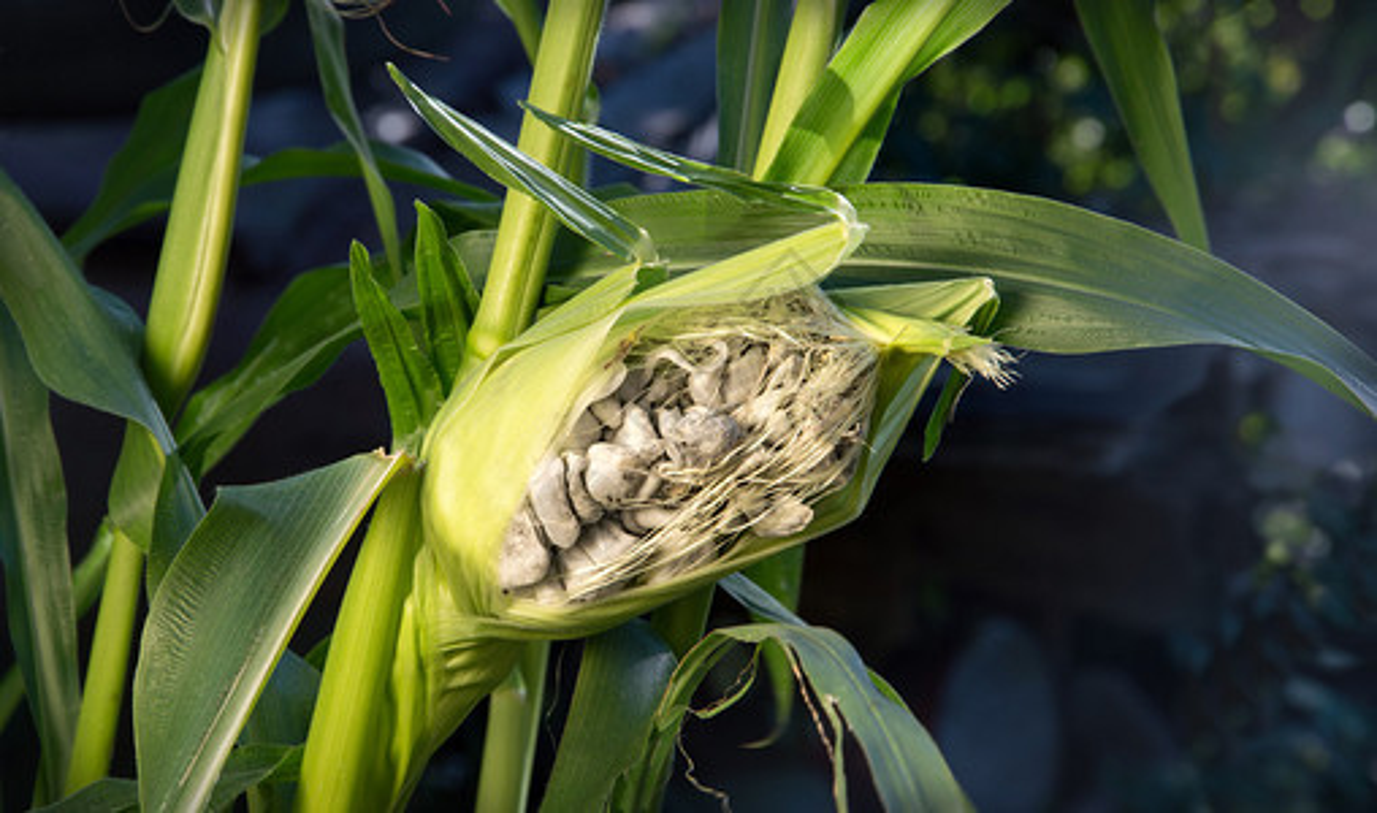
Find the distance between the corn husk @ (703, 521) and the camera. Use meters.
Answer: 0.552 meters
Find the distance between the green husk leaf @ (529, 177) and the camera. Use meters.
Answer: 0.539 meters
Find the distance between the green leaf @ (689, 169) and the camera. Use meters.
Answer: 0.539 meters
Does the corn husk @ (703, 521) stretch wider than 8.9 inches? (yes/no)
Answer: No
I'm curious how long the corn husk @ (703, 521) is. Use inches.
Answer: 8.6 inches
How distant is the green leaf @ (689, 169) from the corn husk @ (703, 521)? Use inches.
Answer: 4.4 inches
